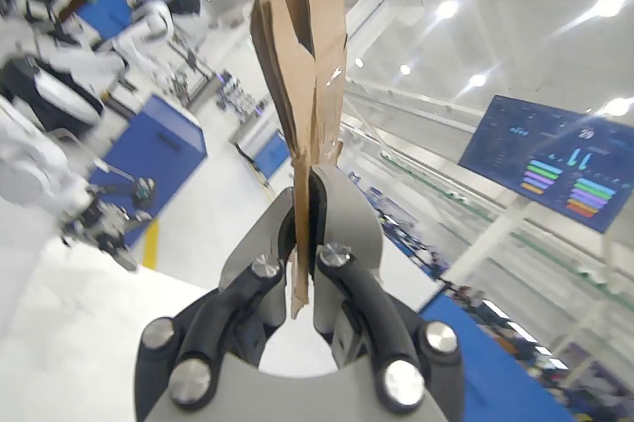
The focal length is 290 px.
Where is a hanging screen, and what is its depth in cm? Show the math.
Pixel: (564, 160)
Endpoints: (536, 202), (579, 113)
Size in the image = sqrt((579 - 536)^2 + (202 - 113)^2) = 99 px
Physical size ≈ 87.4 cm
Depth = focal length * physical size / size in the image = 290 * 87.4 / 99 = 256.0 cm
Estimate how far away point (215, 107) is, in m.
6.562
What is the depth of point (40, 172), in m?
0.426
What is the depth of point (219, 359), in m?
0.063
